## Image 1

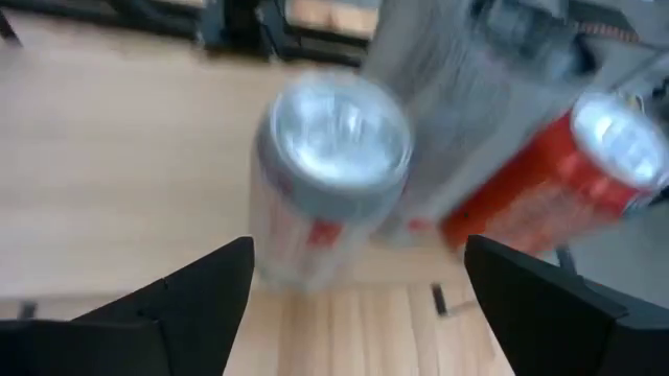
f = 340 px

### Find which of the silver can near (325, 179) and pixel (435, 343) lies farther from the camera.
Pixel (435, 343) is deeper.

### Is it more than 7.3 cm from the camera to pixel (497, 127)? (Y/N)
Y

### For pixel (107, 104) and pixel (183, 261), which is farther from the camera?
Pixel (107, 104) is more distant.

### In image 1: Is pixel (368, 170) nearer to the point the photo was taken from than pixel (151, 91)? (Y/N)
Y

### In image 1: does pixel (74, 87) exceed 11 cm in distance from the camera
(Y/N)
Y

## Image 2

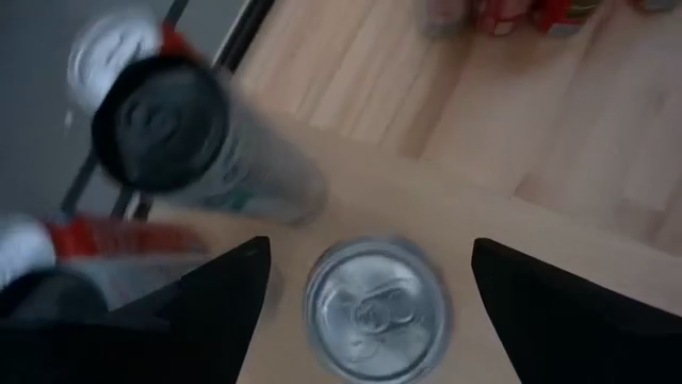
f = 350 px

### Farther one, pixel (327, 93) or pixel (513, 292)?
Pixel (327, 93) is the more distant one.

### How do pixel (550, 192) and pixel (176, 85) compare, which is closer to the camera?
Looks like pixel (176, 85).

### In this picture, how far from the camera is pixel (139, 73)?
It's 12.1 cm away.

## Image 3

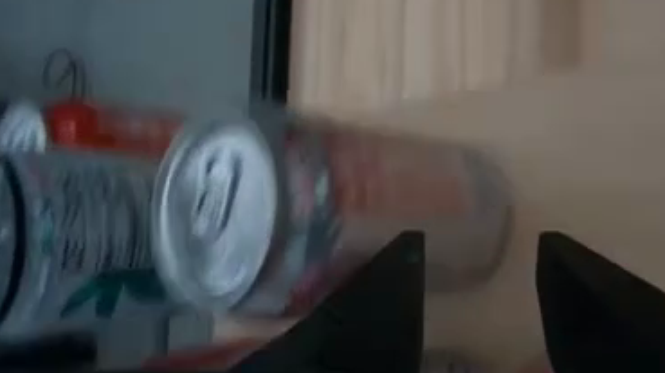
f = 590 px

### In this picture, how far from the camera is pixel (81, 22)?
About 269.5 cm.

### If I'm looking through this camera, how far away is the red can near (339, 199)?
It's about 16.3 cm away.

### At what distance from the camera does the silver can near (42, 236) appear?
Maybe 16.2 cm.

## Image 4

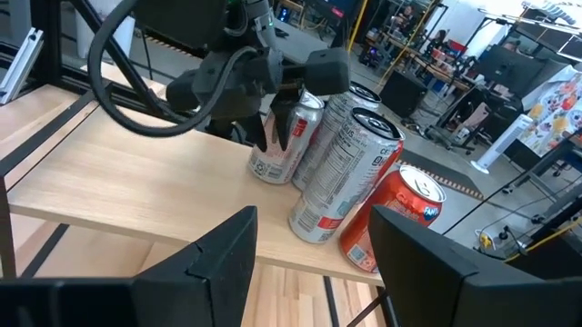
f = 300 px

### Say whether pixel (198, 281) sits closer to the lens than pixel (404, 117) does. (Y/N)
Y

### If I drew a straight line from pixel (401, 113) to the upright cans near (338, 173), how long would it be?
Around 423.5 cm.

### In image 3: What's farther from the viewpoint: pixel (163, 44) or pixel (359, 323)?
Pixel (163, 44) is further away.

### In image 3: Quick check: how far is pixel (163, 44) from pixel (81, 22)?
The distance is about 63.8 cm.

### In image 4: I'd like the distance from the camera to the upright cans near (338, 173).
The depth is 30.2 cm.

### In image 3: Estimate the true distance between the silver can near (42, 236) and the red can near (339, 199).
Close to 7.5 cm.

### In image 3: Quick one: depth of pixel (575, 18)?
Its depth is about 35.6 cm.

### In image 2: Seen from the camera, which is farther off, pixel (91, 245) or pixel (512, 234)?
I'd go with pixel (512, 234).

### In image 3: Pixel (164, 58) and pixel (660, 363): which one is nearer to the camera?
Pixel (660, 363) is nearer the lens.

